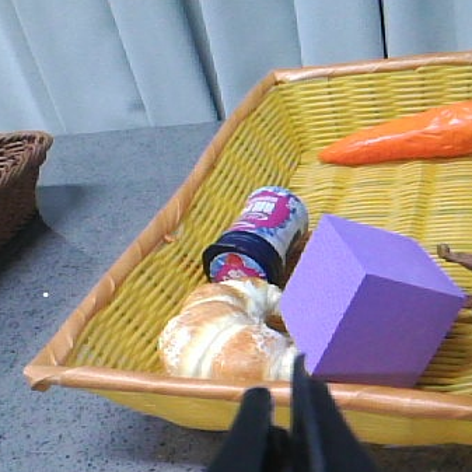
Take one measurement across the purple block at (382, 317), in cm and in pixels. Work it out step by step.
Actual size ≈ 8.0 cm
Edges: (293, 273), (437, 345)
Size in pixels = √((437 - 293)² + (345 - 273)²) = 161 px
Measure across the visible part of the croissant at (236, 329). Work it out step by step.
Actual size ≈ 5.9 cm
Edges: (163, 329), (276, 329)
Size in pixels = 276 - 163 = 113 px
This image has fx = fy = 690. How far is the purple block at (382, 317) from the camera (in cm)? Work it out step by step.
Depth = focal length × actual size / size in pixels = 690 × 8.0 / 161 = 34.3 cm
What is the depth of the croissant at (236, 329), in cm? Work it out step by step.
Depth = focal length × actual size / size in pixels = 690 × 5.9 / 113 = 36.0 cm
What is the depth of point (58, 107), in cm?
82.3
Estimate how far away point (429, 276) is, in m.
0.331
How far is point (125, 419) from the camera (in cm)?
38.5
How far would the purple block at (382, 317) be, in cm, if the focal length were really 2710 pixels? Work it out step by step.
Depth = focal length × actual size / size in pixels = 2710 × 8.0 / 161 = 134.7 cm
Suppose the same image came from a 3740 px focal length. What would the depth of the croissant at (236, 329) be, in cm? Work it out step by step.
Depth = focal length × actual size / size in pixels = 3740 × 5.9 / 113 = 195.3 cm
